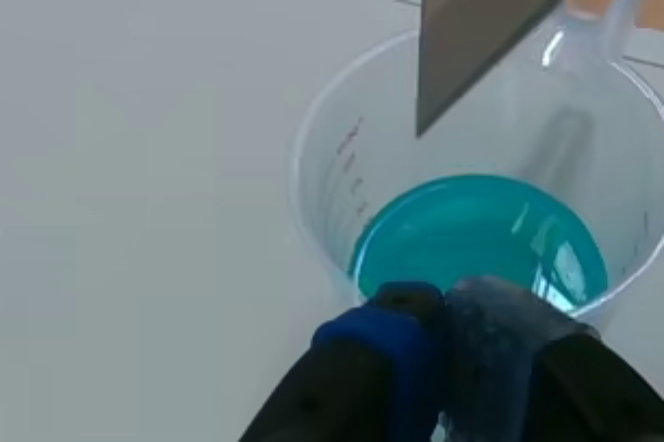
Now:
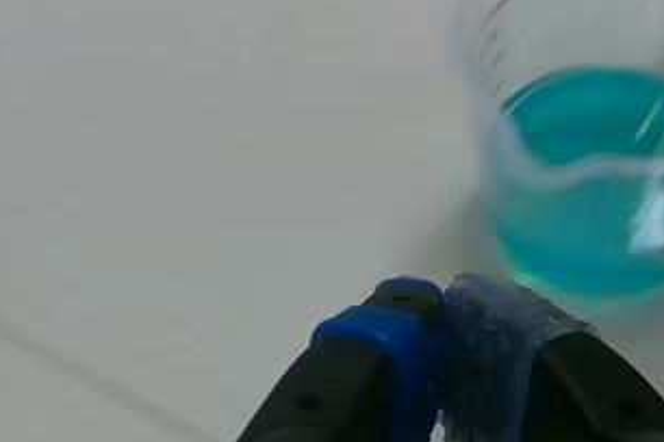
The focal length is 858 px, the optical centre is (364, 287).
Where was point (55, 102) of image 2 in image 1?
out of view
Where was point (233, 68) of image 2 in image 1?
[95, 180]
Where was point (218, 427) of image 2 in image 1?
out of view
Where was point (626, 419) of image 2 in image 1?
on the gripper
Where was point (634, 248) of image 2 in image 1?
hidden
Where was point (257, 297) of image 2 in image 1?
[127, 437]
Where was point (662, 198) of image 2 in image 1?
hidden
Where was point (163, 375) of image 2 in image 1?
out of view
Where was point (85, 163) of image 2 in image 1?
out of view
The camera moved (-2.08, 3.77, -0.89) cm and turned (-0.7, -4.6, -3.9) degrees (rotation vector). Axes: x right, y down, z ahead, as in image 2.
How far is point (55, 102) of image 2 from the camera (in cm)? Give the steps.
Match in image 1: out of view, so can't triangulate
Estimated depth ≈ 35.0 cm
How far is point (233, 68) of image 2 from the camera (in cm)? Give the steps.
Match in image 1: (95, 180)
Lens distortion: small
Without the rotation = (95, 180) rotated by (0.7, 4.6, 3.9) degrees = (177, 156)
Disparity in y = 156 - 68 = 88 px
Pixels from centre = 156 - 287 = -131 px
Depth = (focal length · move down - pixels from centre · move ahead) / disparity = (858 · 3.77 - (-131) · (-0.89)) / 88 = (3234.66 - 116.59) / 88 = 3118.07 / 88 = 35.4 cm
